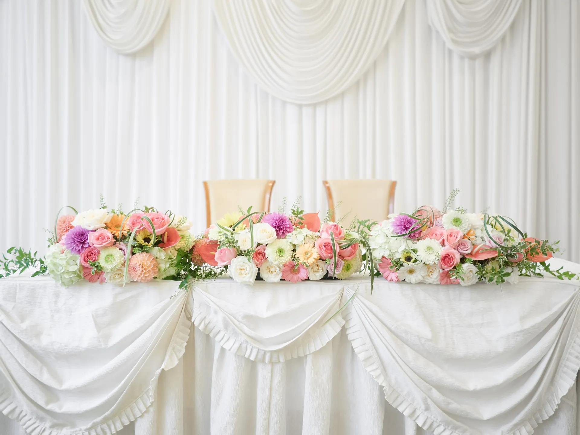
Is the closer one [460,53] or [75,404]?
[75,404]

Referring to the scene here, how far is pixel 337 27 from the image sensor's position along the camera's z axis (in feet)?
11.0

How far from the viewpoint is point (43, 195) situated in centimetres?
365

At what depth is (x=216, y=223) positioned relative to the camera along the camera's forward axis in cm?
131

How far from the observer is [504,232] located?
1254mm

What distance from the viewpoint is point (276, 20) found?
3322 millimetres

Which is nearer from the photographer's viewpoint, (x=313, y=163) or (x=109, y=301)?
(x=109, y=301)

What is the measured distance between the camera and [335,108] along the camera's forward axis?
3.48m

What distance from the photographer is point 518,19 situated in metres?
3.39

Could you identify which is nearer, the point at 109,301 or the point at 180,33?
the point at 109,301

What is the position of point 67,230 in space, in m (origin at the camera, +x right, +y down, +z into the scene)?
(-0.68, 0.04, 1.25)

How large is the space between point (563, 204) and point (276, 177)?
7.93 ft

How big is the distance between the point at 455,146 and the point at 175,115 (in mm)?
2404

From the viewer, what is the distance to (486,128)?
3.47 metres

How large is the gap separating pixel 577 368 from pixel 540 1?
332cm

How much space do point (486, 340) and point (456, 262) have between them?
0.85 feet

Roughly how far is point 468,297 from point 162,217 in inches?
37.6

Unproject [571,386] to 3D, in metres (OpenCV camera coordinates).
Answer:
(0.81, 0.49, 1.18)

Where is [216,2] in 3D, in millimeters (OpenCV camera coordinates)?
(-602, -1765, 3379)

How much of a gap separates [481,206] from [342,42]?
5.92 feet

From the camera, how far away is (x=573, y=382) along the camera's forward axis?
1.20 m
